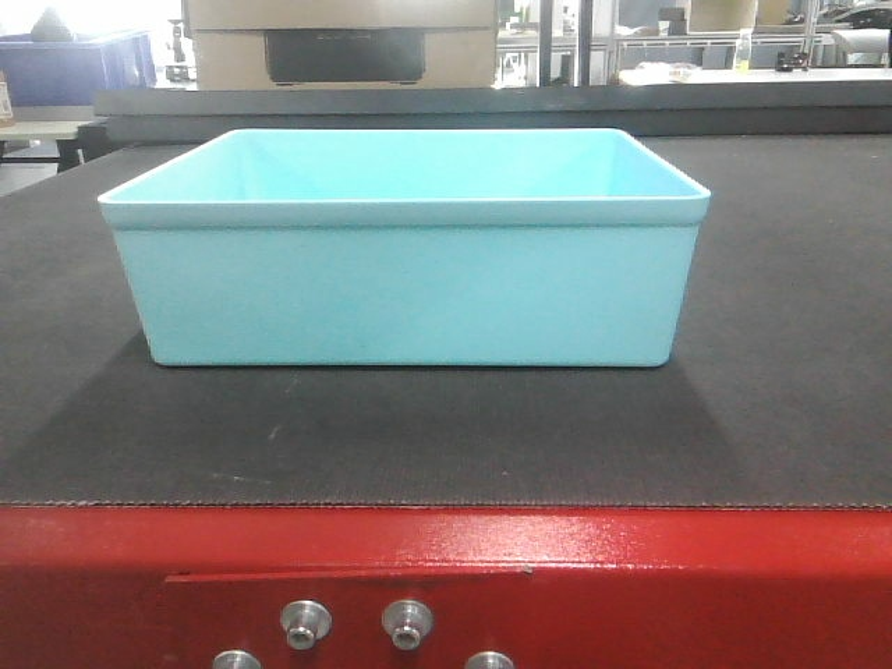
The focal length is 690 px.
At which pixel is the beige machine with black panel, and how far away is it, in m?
(236, 43), 1.097 m
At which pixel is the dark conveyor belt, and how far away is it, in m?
(777, 372), 0.386 m
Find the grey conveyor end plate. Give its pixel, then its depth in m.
(665, 112), 1.071 m
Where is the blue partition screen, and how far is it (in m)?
(35, 71), 1.769 m
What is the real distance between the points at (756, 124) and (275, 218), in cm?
95.6
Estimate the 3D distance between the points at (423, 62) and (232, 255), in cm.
83.3
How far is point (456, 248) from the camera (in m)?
0.364
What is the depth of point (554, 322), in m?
0.379
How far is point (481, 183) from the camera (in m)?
0.575
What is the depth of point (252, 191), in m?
0.582
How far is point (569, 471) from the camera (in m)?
0.304
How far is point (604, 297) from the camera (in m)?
0.370
